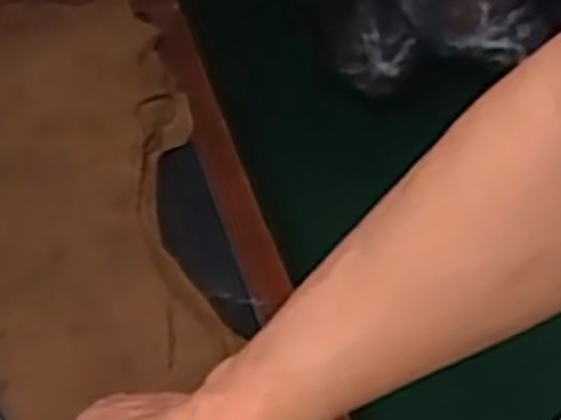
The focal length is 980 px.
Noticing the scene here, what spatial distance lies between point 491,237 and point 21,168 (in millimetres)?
454

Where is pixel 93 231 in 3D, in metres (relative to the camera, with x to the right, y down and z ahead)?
(-0.138, 0.016, 0.718)

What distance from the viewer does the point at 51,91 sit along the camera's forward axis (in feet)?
2.729

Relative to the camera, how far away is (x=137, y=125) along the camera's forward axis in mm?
810

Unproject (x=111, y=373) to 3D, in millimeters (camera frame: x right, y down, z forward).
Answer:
(-110, 107, 630)

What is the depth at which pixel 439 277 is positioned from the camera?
0.430 meters

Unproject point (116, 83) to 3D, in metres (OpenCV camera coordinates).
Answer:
(-0.142, -0.111, 0.847)

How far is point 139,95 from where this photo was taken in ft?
2.749

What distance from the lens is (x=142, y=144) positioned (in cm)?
79.5

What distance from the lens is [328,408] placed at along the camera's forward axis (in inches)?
17.78

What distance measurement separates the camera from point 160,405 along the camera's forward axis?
0.487 meters

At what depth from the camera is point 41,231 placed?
713mm

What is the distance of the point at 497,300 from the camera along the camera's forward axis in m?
0.432
